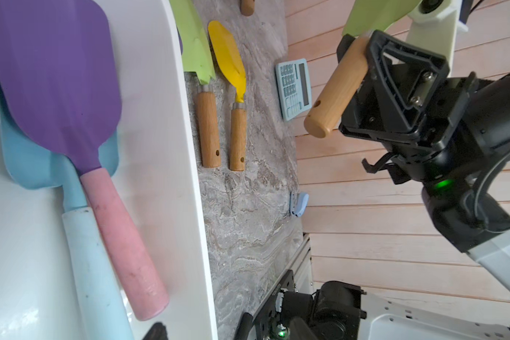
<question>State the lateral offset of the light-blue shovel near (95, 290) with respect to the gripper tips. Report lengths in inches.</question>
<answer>3.1 inches left</answer>
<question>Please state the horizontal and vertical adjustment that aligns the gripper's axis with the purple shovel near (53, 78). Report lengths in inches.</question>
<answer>4.1 inches left, 3.0 inches up</answer>
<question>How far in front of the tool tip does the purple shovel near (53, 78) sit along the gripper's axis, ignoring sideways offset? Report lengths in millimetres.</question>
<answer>approx. 96 millimetres</answer>
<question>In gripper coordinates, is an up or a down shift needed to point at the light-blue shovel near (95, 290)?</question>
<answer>down</answer>
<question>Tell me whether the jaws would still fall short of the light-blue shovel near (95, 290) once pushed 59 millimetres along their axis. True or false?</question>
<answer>false</answer>
